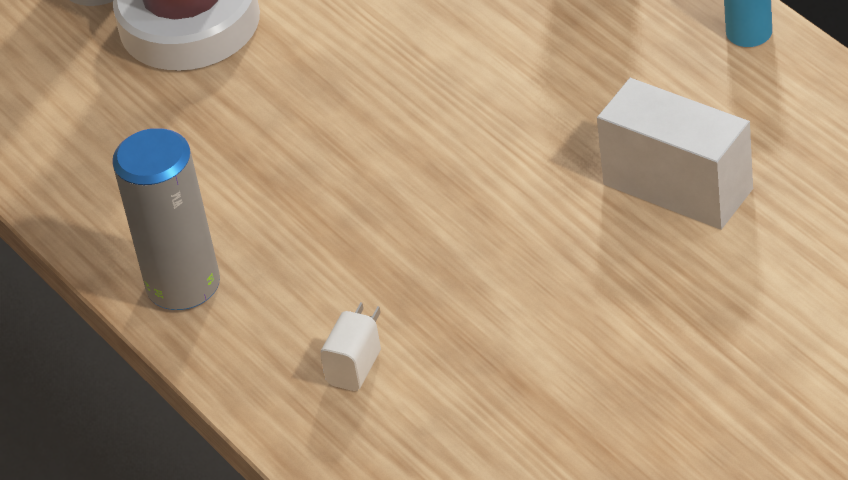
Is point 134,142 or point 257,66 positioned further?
point 257,66

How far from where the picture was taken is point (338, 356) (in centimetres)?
207.7

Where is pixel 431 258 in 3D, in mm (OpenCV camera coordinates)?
(5, 13, 2176)

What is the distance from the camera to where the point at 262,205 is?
2231 mm

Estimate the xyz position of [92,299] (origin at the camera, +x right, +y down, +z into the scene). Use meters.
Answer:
(-0.233, 0.042, 2.186)

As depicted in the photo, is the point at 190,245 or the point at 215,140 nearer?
the point at 190,245

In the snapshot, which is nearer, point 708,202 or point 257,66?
point 708,202

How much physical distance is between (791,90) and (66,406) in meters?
0.954

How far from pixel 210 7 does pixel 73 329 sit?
74.7 cm

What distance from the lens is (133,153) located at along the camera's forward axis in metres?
2.089

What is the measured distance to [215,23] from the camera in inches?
91.27

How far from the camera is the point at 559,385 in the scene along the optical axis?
2083mm

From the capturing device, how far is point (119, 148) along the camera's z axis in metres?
2.094

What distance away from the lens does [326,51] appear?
7.661ft

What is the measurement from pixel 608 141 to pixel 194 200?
0.294 meters

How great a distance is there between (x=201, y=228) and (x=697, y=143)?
0.345m

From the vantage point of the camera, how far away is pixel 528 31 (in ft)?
7.629
